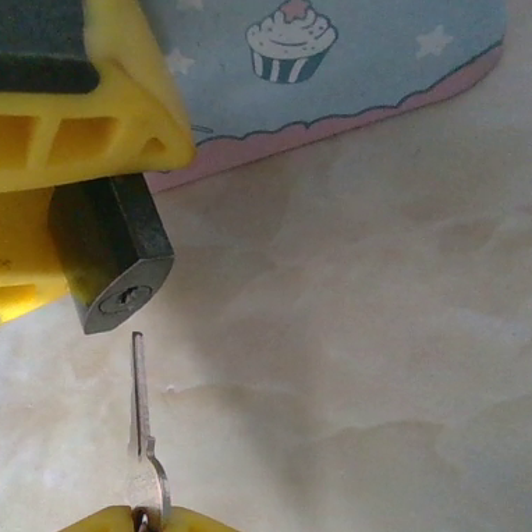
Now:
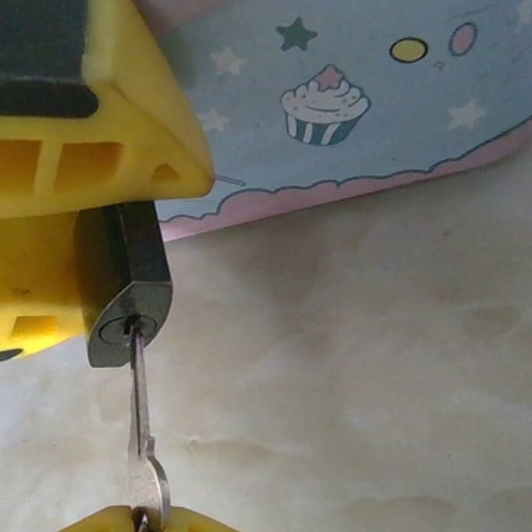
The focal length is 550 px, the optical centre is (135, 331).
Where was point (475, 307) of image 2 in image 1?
[450, 223]
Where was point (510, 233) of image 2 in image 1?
[481, 145]
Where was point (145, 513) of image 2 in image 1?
on the gripper
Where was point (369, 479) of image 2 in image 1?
[351, 409]
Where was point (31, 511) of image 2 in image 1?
[10, 478]
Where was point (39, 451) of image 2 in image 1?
[15, 418]
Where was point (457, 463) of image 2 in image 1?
[440, 382]
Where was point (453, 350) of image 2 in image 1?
[429, 269]
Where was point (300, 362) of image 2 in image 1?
[274, 299]
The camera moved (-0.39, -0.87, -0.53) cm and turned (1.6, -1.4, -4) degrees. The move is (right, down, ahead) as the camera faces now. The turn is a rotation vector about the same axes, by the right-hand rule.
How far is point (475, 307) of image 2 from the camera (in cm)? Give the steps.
Same point in image 1: (450, 223)
Lens distortion: small
With the camera's turn undone = (450, 223) rotated by (-1.6, 1.4, 4) degrees = (473, 260)
Shift in y = 260 − 307 = -47 px
Pixels from centre = 260 − 331 = -71 px
Depth = (focal length × move down − pixels from centre × move ahead) / shift = (550 × (-0.87) − (-71) × (-0.53)) / (-47) = (-478.5 − 37.63) / (-47) = -516.13 / (-47) = 11.0 cm
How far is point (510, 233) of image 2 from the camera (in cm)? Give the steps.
Same point in image 1: (481, 145)
Lens distortion: too large to triangulate
Depth ≈ 11.3 cm
